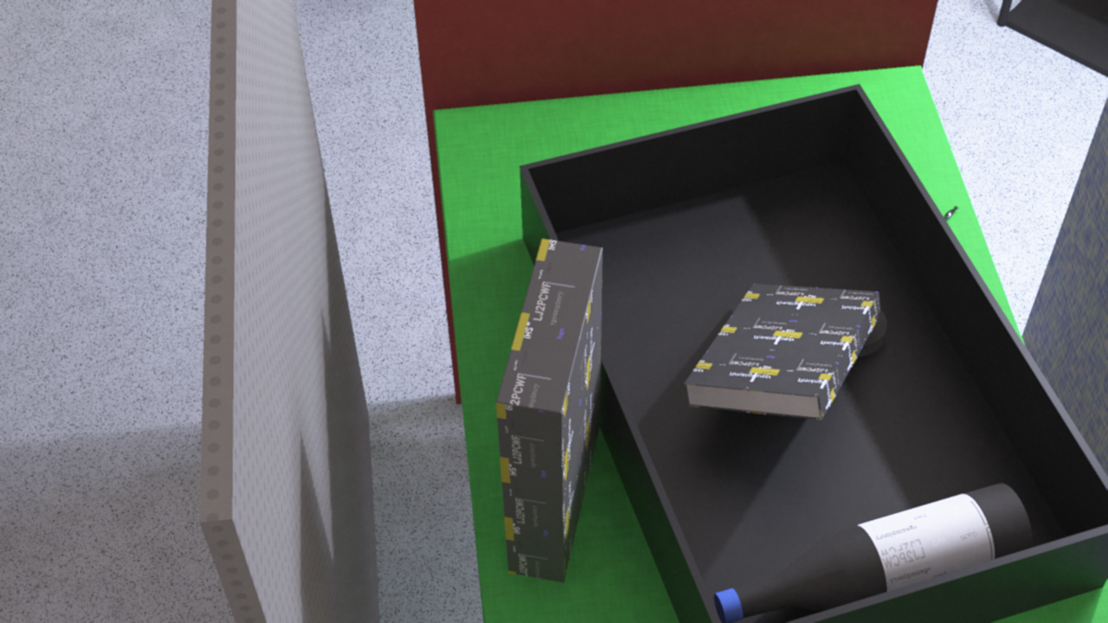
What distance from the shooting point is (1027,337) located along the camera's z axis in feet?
8.122

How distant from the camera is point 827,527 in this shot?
5.200 feet

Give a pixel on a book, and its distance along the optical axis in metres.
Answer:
[784,350], 1.613 metres

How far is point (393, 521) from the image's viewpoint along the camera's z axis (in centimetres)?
234.8

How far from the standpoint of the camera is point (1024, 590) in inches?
58.54

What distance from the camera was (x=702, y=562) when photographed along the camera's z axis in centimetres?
156.2

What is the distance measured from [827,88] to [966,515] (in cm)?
66.0

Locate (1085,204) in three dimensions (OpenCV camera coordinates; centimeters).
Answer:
(72.8, -14.7, 220.1)

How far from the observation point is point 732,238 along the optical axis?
5.966ft

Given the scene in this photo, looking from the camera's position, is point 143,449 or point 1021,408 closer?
point 1021,408

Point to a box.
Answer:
(550, 408)

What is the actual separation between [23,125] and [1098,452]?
1.892 m

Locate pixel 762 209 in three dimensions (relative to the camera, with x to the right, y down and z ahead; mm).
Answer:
(239, -117, 1844)

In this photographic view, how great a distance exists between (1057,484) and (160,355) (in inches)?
58.44

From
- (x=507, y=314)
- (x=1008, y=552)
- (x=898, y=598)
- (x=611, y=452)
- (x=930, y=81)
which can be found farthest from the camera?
(x=930, y=81)

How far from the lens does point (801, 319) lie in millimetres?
1660

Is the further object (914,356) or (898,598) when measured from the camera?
(914,356)

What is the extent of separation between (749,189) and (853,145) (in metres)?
0.128

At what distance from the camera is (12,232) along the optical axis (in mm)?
2705
